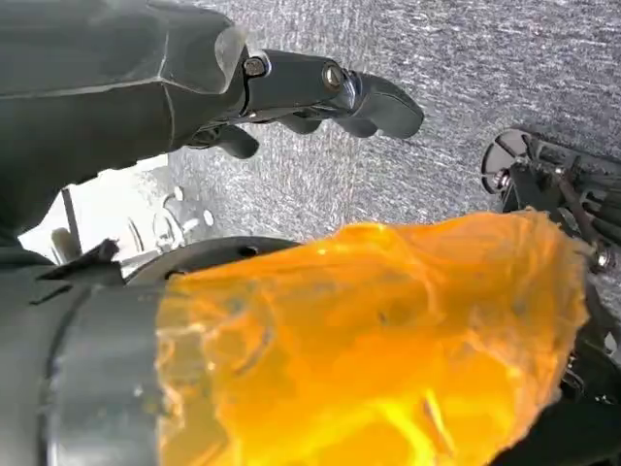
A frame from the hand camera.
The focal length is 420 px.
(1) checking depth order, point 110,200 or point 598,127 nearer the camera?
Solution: Point 598,127.
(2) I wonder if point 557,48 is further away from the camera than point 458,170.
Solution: No.
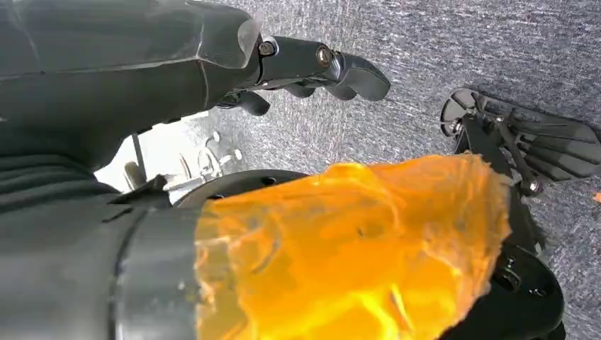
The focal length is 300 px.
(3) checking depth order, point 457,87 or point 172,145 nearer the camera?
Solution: Point 457,87.
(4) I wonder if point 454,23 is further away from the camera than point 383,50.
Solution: No.
